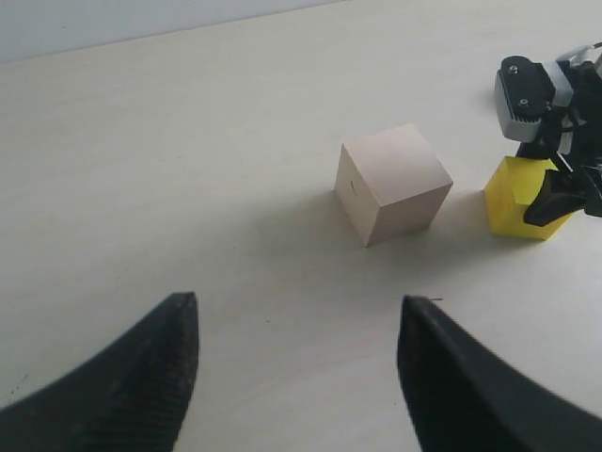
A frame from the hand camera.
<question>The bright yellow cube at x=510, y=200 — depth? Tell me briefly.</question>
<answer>The bright yellow cube at x=510, y=200 sits 45.5 cm from the camera.</answer>
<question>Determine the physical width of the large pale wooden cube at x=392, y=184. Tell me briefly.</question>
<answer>Width-wise, the large pale wooden cube at x=392, y=184 comes in at 11.3 cm.</answer>
